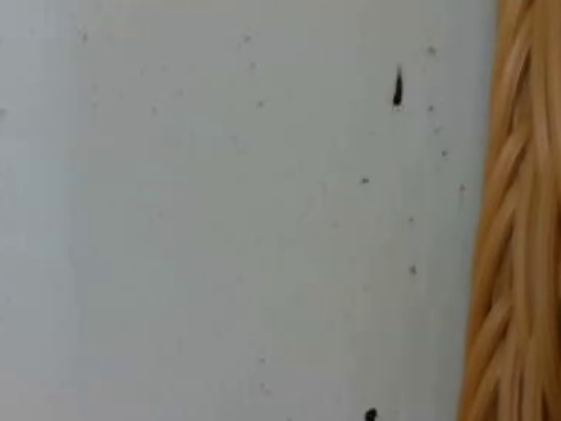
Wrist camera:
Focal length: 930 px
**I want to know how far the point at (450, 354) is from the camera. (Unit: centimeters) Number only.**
15.3

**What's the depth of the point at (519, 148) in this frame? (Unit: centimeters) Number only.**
13.8

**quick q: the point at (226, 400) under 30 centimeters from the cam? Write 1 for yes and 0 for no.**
1

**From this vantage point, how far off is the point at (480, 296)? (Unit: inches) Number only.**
5.5

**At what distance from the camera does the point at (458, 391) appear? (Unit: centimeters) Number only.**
15.3

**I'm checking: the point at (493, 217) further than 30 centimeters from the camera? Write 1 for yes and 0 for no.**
0

